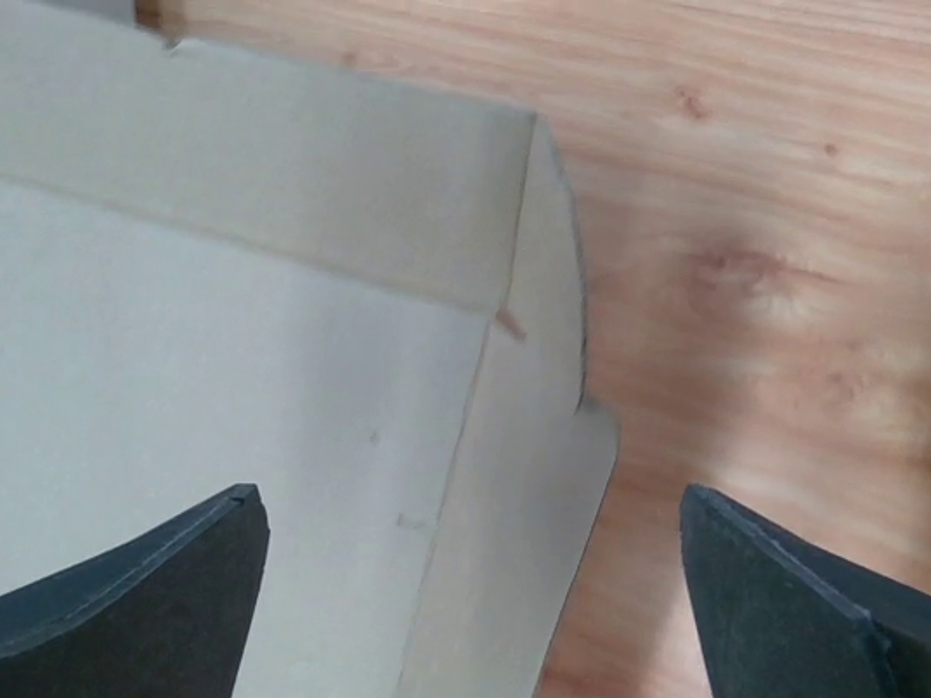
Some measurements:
Question: Turning the camera which way, right or left, would fail to move the paper box at x=125, y=250 toward the centre of the frame?
Answer: Right.

Question: Is a right pan the correct fix for the paper box at x=125, y=250 being off-centre?
Answer: No.

